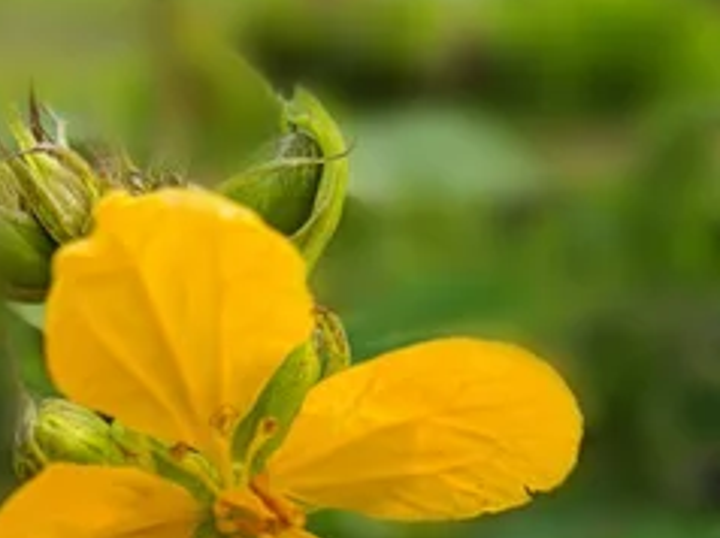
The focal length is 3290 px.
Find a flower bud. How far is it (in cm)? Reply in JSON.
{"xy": [40, 197], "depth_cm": 18.4}
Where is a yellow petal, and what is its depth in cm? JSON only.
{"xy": [434, 433], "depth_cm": 18.0}
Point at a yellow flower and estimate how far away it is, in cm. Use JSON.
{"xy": [240, 457], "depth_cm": 18.7}
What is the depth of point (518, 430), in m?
0.178
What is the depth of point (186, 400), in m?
0.183
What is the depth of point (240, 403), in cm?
18.6
